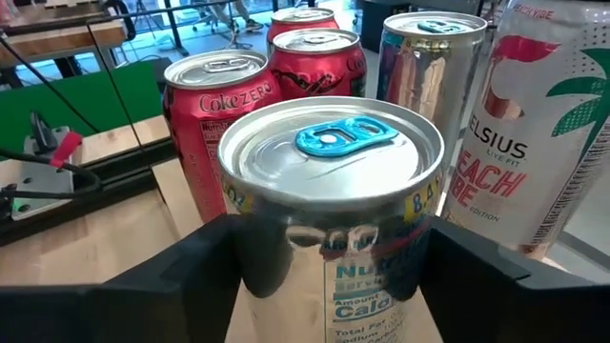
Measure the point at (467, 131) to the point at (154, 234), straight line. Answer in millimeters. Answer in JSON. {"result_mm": 275}
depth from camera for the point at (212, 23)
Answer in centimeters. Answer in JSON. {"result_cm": 381.1}
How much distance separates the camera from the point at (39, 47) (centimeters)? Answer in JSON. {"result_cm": 100.0}
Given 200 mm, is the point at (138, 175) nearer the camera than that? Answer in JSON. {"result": false}
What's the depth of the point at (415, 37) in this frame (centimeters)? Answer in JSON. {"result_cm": 15.0}
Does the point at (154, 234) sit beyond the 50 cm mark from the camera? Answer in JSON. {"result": false}
